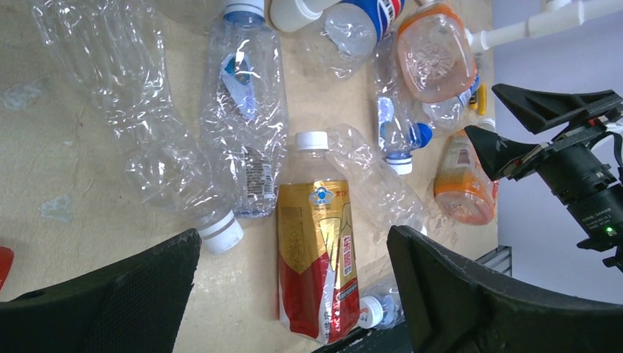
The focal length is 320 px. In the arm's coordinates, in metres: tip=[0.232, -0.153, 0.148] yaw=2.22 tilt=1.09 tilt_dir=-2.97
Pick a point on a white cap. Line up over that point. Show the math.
White cap: pixel (219, 243)
Where the gripper would land: (208, 220)
Offset right in the picture ≈ 0.009 m
Offset up in the picture ≈ -0.017 m
Picture right, in the arm's axes = (cos(yaw), sin(yaw)) = (cos(2.22), sin(2.22)) = (-0.605, 0.797)
Picture up, in the arm's axes = (-sin(yaw), cos(yaw)) = (-0.797, -0.605)
Move = offset right · picture right + offset up · picture up = 0.009 · (-0.605, 0.797) + (-0.017) · (-0.797, -0.605) = (0.008, 0.017) m
Goal = tip + move = (0.232, -0.153) + (0.008, 0.017) = (0.240, -0.136) m
Length of the move = √(0.008² + 0.017²) = 0.019 m
Lined up to begin with (within 0.02 m)? 0.019 < 0.02, so yes
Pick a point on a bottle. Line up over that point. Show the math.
Bottle: pixel (243, 99)
Where the gripper would land: (208, 220)
Offset right in the picture ≈ 0.028 m
Offset up in the picture ≈ 0.094 m
Picture right, in the arm's axes = (cos(yaw), sin(yaw)) = (cos(2.22), sin(2.22)) = (-0.605, 0.797)
Picture up, in the arm's axes = (-sin(yaw), cos(yaw)) = (-0.797, -0.605)
Move = offset right · picture right + offset up · picture up = 0.028 · (-0.605, 0.797) + 0.094 · (-0.797, -0.605) = (-0.092, -0.035) m
Goal = tip + move = (0.232, -0.153) + (-0.092, -0.035) = (0.140, -0.188) m
Length of the move = √((-0.092)² + (-0.035)²) = 0.098 m
Lined up to begin with (within 0.02 m)? 0.098 ≥ 0.02, so no
